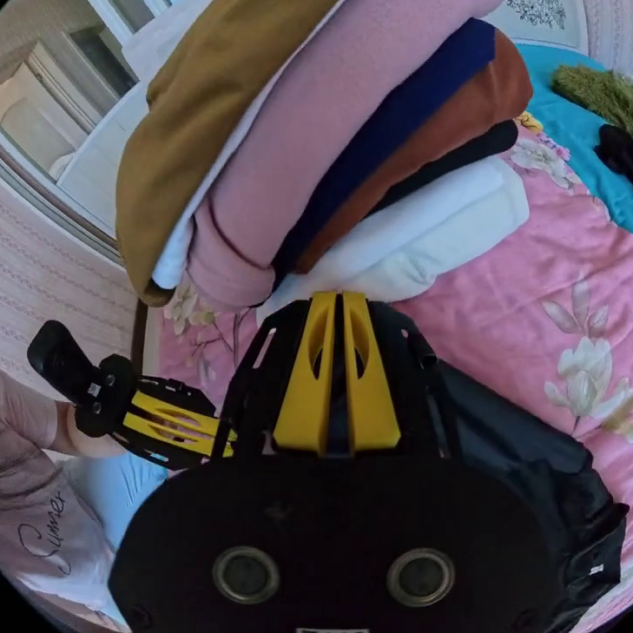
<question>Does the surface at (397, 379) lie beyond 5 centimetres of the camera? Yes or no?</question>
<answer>yes</answer>
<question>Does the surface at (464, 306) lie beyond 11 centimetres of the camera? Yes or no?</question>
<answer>yes</answer>
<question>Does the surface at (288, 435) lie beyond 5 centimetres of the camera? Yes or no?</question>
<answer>yes</answer>
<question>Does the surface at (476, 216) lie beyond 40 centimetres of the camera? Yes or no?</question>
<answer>no</answer>
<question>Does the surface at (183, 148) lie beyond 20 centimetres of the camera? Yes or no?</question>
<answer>no</answer>
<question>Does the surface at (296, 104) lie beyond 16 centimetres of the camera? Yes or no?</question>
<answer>no</answer>
